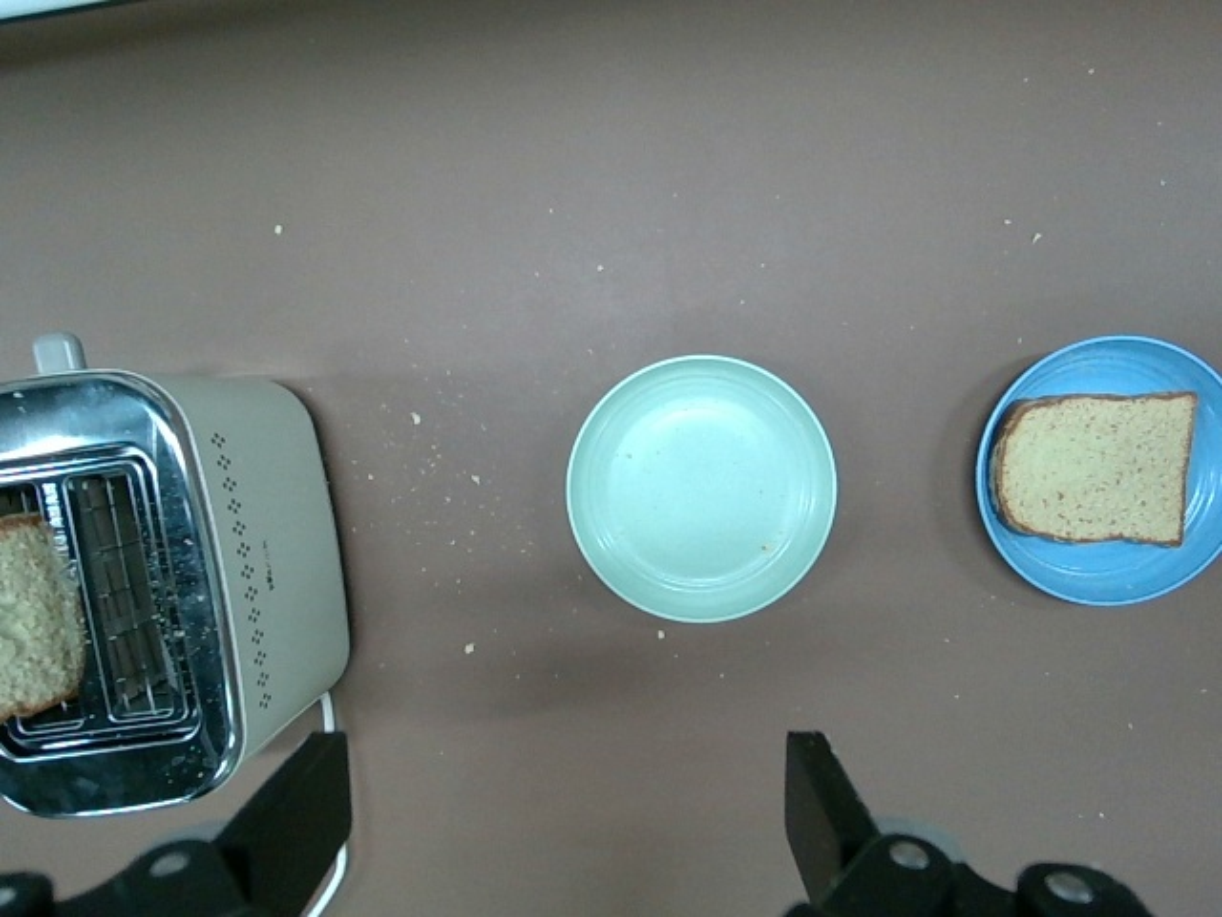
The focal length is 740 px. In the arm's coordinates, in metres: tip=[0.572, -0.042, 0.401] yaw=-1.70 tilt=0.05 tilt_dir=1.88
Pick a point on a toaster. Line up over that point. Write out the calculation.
Toaster: pixel (176, 488)
Where the gripper would land: (630, 488)
Gap right in the image ≈ -0.240 m
Gap up in the image ≈ 0.030 m
Image right, in the arm's axes = (cos(yaw), sin(yaw)) = (cos(-1.70), sin(-1.70)) = (-0.129, -0.992)
Image up, in the arm's axes = (-sin(yaw), cos(yaw)) = (0.992, -0.129)
Move = gap right * image right + gap up * image up = -0.240 * (-0.129, -0.992) + 0.030 * (0.992, -0.129) = (0.061, 0.234) m
New position = tip + move = (0.572, -0.042) + (0.061, 0.234) = (0.633, 0.192) m
Length of the move = sqrt(0.061^2 + 0.234^2) = 0.242 m
Lined up to begin with (within 0.02 m)? 0.242 >= 0.02, so no
